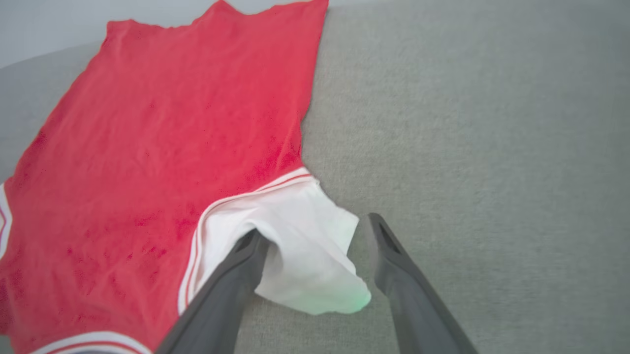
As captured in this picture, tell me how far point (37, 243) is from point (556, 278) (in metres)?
0.46

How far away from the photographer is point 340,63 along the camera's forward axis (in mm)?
280

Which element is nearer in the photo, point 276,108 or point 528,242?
point 528,242

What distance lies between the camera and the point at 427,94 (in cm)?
24.4

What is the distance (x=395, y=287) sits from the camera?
76mm

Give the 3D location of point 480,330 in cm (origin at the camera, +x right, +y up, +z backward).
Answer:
(11.4, -10.4, -16.1)

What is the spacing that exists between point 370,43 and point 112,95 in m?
0.33

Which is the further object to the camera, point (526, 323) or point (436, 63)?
point (436, 63)

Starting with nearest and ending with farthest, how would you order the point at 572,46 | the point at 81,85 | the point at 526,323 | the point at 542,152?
1. the point at 526,323
2. the point at 542,152
3. the point at 572,46
4. the point at 81,85

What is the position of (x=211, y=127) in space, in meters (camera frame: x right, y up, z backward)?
(-0.109, 0.054, -0.263)

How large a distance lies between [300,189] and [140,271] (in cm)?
15.6

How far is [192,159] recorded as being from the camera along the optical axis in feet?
0.81

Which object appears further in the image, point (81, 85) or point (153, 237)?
point (81, 85)

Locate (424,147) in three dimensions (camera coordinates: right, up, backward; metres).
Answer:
(0.100, 0.027, -0.218)

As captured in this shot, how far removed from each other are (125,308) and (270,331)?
12.7 cm

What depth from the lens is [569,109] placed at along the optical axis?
8.74 inches

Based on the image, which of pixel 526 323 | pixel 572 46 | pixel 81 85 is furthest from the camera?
pixel 81 85

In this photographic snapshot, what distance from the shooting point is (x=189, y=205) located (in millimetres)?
226

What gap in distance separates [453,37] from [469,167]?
177 mm

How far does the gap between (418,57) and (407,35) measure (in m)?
0.04

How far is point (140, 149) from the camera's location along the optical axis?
25.9 centimetres

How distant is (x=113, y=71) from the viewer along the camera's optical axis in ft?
1.09

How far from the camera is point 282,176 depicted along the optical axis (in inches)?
8.78
